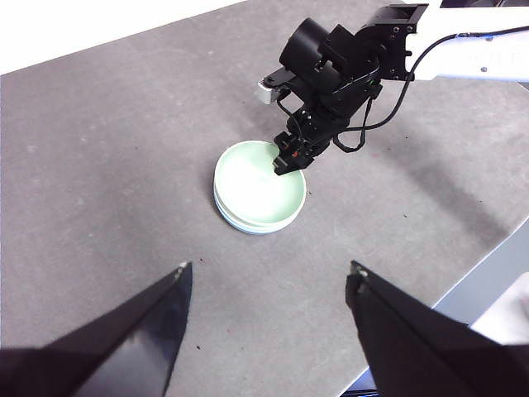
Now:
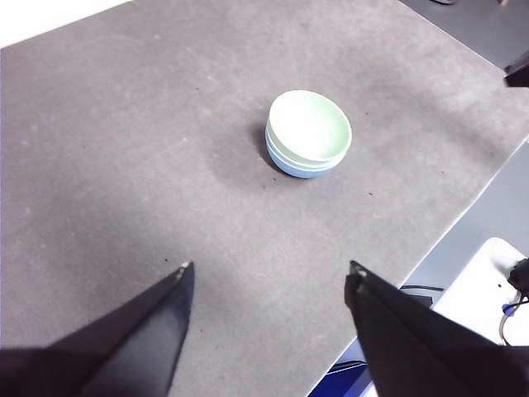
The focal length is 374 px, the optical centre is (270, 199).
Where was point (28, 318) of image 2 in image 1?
[71, 300]
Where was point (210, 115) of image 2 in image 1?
[253, 127]
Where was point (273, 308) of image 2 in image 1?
[299, 318]
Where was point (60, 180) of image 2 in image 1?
[112, 176]
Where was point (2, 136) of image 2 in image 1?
[64, 132]
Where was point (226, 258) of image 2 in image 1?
[257, 264]
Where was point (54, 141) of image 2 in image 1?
[110, 141]
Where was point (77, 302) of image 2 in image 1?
[116, 290]
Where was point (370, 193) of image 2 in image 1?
[405, 216]
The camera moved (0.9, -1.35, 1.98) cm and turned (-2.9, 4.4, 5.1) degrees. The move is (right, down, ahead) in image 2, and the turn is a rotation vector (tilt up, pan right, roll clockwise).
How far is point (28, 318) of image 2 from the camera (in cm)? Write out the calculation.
Match in image 1: (71, 300)
Lens distortion: small
Without the rotation = (71, 300) rotated by (2.9, -4.4, -5.1) degrees = (45, 303)
Shift in x = 45 - 28 = 17 px
Pixels from centre = 45 - 270 = -225 px
Depth = (focal length × move right - pixels from centre × move ahead) / shift = (374 × 0.9 - (-225) × 1.98) / 17 = (336.6 - (-445.5)) / 17 = 782.1 / 17 = 46.0 cm
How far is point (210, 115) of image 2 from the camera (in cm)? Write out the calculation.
Match in image 1: (253, 127)
Lens distortion: small
Without the rotation = (253, 127) rotated by (2.9, -4.4, -5.1) degrees = (216, 110)
Shift in x = 216 - 210 = 6 px, too small to triangulate
Depth by eye ≈ 68.5 cm
